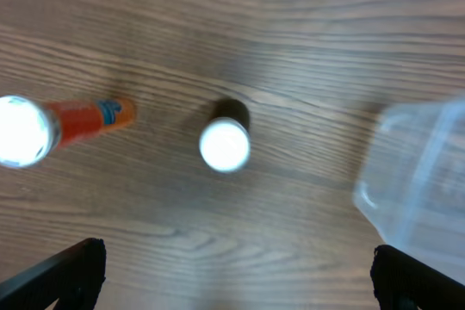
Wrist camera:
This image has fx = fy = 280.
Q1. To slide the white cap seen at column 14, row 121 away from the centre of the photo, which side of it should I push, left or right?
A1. right

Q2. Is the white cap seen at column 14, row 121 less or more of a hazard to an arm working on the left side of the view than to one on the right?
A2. more

